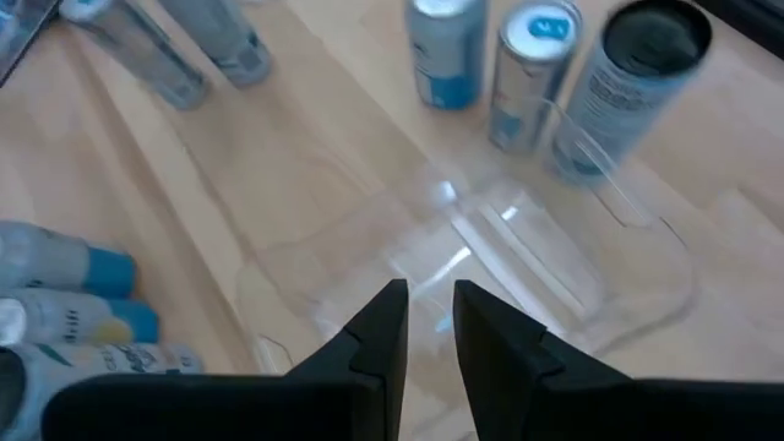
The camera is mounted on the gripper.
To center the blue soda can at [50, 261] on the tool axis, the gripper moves 28.3 cm to the left and 8.2 cm down.
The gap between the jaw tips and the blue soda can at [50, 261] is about 34.8 cm.
